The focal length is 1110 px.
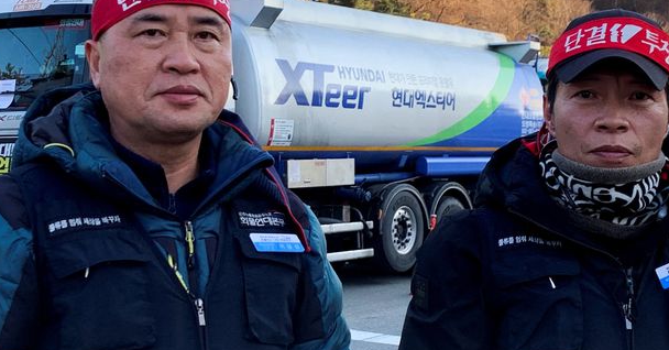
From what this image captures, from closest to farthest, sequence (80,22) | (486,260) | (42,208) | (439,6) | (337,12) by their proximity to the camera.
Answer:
(42,208) → (486,260) → (80,22) → (337,12) → (439,6)

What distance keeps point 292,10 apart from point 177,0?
32.4 feet

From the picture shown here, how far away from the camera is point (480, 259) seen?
2390 mm

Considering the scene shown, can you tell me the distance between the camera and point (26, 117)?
2247mm

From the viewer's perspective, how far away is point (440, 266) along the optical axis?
240 cm

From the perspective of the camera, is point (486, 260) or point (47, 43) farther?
point (47, 43)

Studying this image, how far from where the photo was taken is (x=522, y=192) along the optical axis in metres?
2.37

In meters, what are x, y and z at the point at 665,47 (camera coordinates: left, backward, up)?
(-0.72, -2.41, 0.28)

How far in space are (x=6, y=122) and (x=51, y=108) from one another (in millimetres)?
7959

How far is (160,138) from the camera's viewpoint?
218 cm

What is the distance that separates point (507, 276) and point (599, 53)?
1.68 ft

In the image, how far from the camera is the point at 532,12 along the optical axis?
6268 cm

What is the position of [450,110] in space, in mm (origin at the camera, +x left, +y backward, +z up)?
(-1454, -13896, 806)

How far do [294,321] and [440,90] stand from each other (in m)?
11.6

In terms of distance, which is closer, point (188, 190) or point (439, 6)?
point (188, 190)

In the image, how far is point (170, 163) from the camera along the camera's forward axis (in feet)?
7.31

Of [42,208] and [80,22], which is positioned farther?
[80,22]

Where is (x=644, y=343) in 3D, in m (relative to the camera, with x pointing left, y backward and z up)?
(-0.64, -2.29, -0.35)

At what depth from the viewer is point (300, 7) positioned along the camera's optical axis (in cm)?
1209

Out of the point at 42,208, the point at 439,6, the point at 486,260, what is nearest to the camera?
the point at 42,208

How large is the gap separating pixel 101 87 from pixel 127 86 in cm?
8

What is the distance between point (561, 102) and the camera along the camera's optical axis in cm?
245

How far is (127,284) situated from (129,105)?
1.20ft
